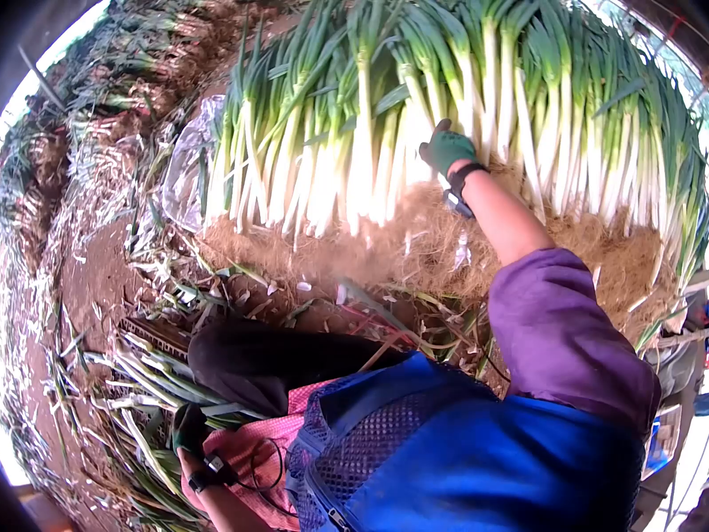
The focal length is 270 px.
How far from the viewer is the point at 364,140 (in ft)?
2.110

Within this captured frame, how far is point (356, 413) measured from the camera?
0.896 feet

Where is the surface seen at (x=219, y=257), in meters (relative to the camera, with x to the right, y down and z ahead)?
(-0.485, -0.033, 0.896)

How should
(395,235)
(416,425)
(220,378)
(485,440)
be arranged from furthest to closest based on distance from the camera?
1. (395,235)
2. (220,378)
3. (416,425)
4. (485,440)

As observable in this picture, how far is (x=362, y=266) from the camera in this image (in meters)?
0.832

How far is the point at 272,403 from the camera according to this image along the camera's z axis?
0.413 metres

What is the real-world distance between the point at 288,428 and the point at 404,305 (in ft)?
1.989

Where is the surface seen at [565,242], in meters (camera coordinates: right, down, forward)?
(0.538, -0.064, 0.542)

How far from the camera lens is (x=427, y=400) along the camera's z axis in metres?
0.254

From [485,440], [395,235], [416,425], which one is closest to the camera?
[485,440]

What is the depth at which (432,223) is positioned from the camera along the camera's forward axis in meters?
0.541

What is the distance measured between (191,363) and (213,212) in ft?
1.854

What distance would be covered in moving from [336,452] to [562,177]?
680 mm

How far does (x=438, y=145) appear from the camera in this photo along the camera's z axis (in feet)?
1.486

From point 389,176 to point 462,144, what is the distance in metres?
0.227

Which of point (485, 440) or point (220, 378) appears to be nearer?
point (485, 440)

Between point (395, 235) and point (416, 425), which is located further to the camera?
point (395, 235)

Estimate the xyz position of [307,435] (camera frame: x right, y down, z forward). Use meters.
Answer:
(-0.073, 0.249, 0.343)

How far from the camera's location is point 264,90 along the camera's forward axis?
2.375ft

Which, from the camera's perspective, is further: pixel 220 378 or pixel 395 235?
pixel 395 235

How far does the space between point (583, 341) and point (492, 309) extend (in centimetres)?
11.9

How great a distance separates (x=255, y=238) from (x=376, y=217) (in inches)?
14.44

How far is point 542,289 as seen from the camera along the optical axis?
0.205 metres
